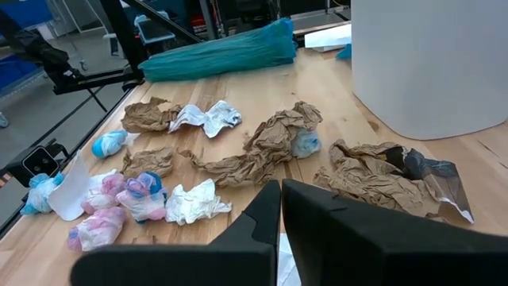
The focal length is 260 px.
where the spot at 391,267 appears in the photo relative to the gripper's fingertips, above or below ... below
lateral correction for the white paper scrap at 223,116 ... left
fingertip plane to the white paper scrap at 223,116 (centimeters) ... 33.4
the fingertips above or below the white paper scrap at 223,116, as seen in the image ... below
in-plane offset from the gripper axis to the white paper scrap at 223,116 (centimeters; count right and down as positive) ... -6.5, 5.4
